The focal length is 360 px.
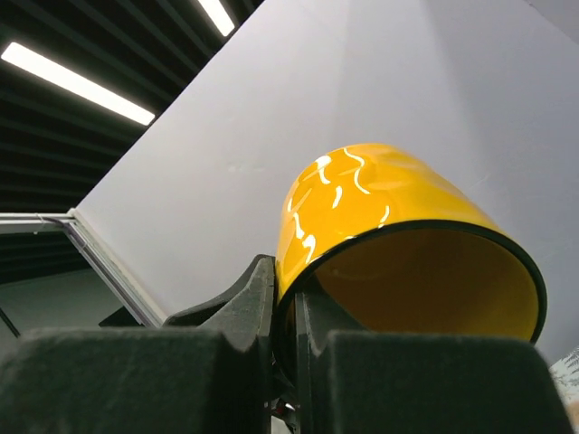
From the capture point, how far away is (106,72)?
7.404 feet

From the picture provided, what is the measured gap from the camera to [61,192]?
2.726 metres

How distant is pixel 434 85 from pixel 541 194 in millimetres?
304

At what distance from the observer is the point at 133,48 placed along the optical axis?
2.287 m

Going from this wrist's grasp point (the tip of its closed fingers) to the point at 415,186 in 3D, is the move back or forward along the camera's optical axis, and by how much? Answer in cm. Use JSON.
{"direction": "back", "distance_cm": 2.9}

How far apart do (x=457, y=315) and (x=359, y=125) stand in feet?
2.171

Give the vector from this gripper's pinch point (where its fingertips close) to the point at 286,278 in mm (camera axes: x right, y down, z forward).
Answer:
(0, -1, -35)

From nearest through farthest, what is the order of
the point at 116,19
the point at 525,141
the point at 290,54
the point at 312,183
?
1. the point at 312,183
2. the point at 525,141
3. the point at 290,54
4. the point at 116,19

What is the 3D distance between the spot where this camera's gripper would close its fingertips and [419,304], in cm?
7.1

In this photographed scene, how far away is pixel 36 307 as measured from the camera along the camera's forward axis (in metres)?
3.003

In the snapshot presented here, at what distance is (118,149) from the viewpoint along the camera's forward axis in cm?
286.5

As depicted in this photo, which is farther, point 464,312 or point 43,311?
point 43,311

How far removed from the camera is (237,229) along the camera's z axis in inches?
32.17

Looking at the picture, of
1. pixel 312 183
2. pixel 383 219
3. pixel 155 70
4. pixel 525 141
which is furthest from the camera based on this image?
pixel 155 70

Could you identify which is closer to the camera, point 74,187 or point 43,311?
point 74,187

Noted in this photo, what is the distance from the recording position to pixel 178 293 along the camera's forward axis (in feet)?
2.775

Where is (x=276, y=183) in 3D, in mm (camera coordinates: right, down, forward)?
(-30, -85, 800)

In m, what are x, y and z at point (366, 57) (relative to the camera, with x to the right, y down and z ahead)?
(0.166, -0.353, 0.762)

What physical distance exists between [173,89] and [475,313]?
3045mm

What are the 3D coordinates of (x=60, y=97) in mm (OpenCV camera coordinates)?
(-1457, -786, 2230)

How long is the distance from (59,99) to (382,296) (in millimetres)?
2666

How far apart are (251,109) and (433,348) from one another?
0.833m

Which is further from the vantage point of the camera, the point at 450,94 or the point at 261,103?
the point at 261,103

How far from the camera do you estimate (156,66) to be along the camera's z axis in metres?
2.512

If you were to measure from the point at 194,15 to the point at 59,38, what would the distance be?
96.2 centimetres

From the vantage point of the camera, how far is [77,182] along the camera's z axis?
280.5 centimetres

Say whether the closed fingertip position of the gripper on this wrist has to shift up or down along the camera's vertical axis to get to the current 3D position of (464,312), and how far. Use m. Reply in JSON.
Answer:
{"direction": "down", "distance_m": 0.020}
